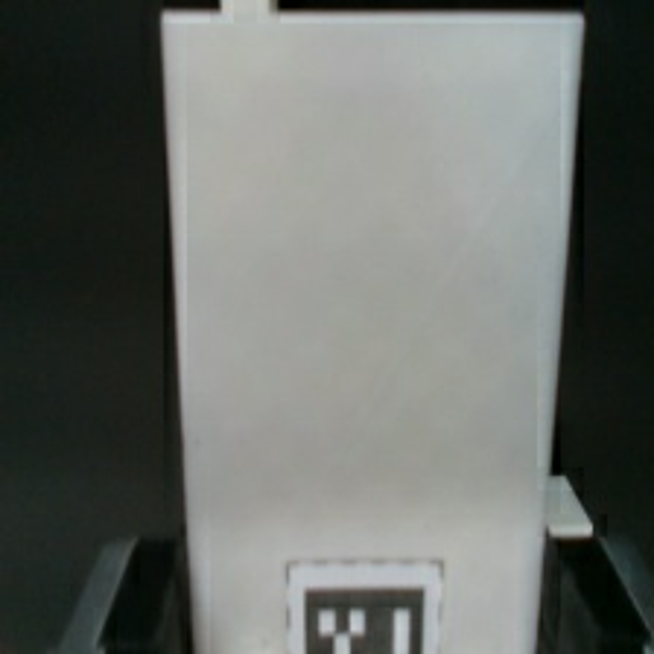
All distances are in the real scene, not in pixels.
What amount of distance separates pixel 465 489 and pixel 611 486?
22.3 cm

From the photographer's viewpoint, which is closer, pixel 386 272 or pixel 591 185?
pixel 386 272

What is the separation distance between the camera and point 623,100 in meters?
0.21

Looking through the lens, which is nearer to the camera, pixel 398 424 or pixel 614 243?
pixel 398 424

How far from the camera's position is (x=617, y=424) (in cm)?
23.8

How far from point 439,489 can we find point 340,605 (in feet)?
0.06

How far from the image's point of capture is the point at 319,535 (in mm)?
65

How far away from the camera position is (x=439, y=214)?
0.06m

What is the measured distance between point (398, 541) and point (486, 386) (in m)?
0.02

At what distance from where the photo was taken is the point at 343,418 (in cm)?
6.3

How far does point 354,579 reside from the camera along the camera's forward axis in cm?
6.6

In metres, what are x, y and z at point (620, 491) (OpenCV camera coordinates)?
(0.152, 0.051, 0.244)

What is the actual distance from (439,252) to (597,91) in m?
0.20

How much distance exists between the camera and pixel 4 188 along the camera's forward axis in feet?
0.73

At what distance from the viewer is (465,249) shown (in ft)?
0.20

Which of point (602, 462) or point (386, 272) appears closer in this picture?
point (386, 272)

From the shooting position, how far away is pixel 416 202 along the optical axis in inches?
2.37

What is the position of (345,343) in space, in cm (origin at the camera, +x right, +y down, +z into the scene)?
(0.2, 0.2, 6.2)

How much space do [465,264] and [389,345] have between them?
0.01m

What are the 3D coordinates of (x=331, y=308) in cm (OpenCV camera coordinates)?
(0.0, -0.1, 6.1)
